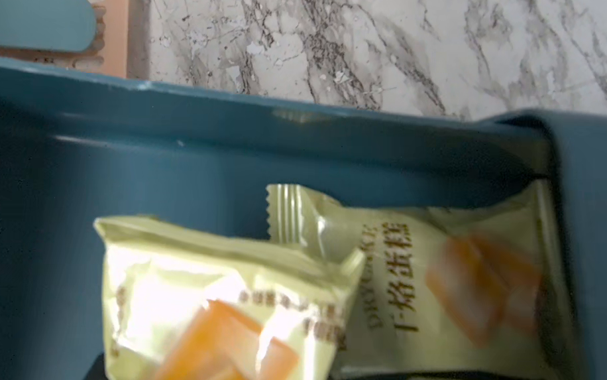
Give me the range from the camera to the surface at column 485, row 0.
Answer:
38.4 cm
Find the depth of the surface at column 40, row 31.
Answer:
23.3 cm
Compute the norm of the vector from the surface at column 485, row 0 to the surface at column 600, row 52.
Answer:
10.7 cm
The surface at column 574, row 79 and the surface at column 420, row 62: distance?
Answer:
13.4 cm
